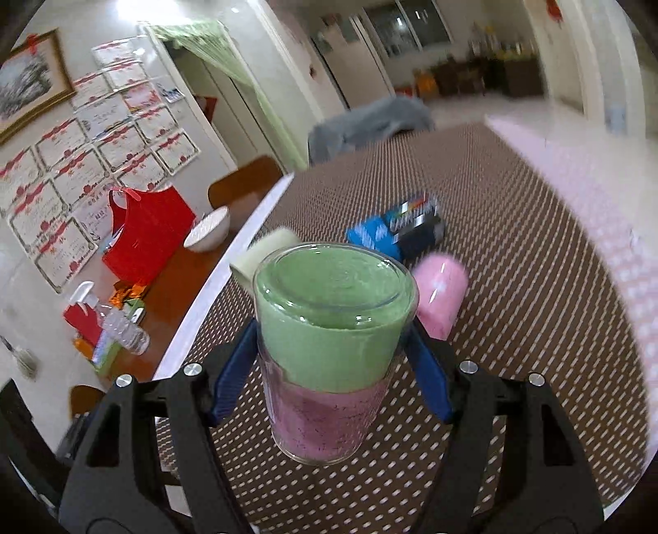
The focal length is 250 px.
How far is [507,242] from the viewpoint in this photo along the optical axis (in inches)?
9.81

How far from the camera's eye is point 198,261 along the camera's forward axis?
25.28 inches

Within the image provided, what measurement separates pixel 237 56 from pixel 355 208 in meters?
2.274

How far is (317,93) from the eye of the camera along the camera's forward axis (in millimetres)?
2167

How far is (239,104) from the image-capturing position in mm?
1979

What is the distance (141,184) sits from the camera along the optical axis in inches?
36.34

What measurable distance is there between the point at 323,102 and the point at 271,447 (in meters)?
2.747

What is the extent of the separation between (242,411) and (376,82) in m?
3.904

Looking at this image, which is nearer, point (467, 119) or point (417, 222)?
point (417, 222)

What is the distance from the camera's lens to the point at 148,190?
959 mm

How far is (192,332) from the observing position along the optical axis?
1.309ft

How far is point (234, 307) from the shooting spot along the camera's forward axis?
0.397m

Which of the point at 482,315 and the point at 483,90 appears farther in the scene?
the point at 483,90

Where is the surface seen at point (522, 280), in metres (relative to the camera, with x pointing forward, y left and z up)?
(0.208, -0.200, -0.026)

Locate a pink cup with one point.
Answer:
(440,299)

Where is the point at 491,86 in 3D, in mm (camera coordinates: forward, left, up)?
(2890, -2687, 2818)

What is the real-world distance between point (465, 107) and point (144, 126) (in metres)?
3.618

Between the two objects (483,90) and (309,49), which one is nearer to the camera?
(309,49)
